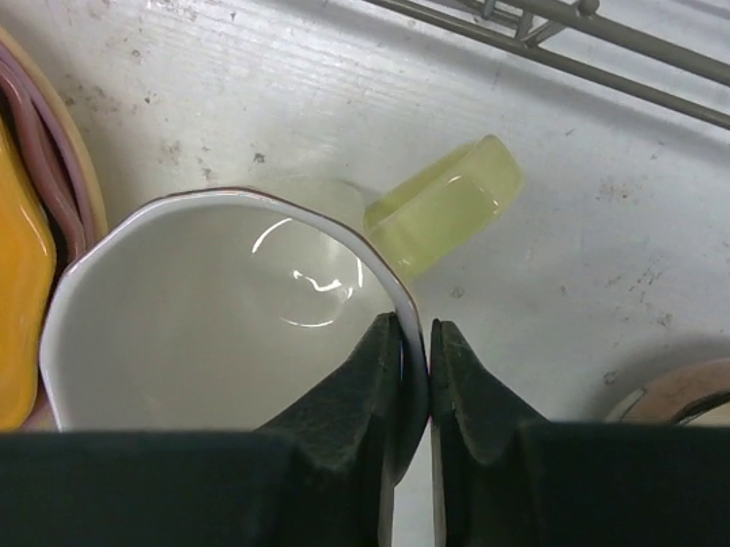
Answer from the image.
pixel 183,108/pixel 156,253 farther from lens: Pixel 183,108.
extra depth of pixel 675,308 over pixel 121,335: 9.6cm.
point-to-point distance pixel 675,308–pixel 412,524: 15.1cm.
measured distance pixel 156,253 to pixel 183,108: 10.4cm.
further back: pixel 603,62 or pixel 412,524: Pixel 412,524.
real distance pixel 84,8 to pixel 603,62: 19.0cm.
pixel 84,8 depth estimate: 21.6cm.
